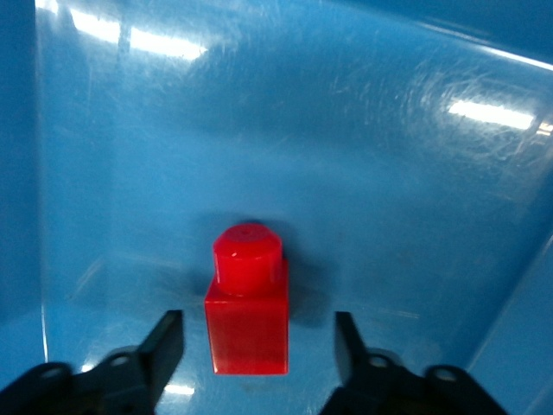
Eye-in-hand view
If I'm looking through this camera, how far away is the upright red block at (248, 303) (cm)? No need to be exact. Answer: 12 cm.
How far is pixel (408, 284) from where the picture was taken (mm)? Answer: 156 mm.
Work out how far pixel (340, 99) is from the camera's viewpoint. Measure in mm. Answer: 125 mm.
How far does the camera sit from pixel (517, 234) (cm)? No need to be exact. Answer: 14 cm.
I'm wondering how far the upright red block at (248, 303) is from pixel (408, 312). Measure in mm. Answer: 84 mm.
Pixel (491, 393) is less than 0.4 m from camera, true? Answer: Yes.
